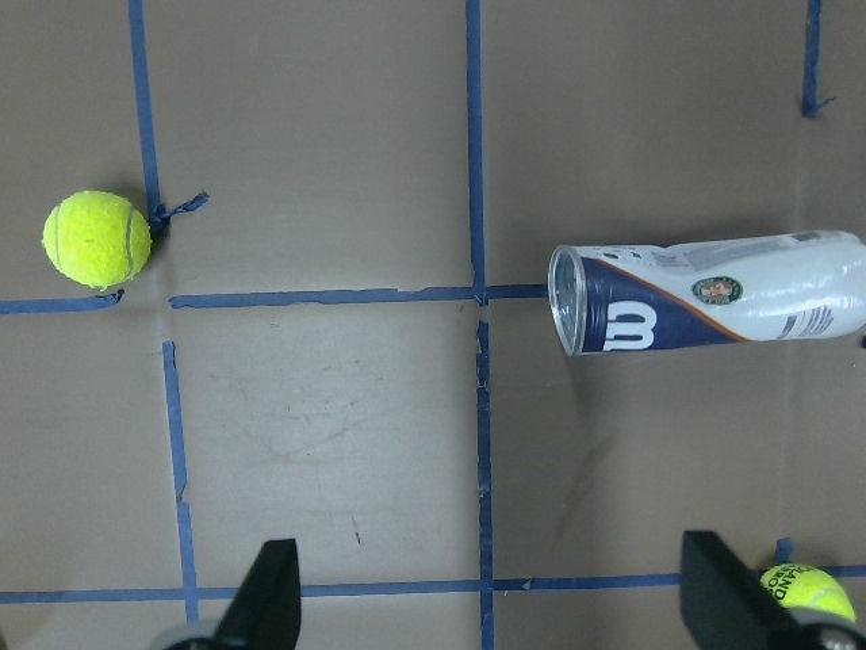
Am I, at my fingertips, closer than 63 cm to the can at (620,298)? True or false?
true
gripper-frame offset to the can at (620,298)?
10.2 cm right; 5.1 cm up; 23.6 cm forward
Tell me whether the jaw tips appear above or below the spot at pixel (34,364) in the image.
below
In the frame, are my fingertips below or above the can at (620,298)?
below
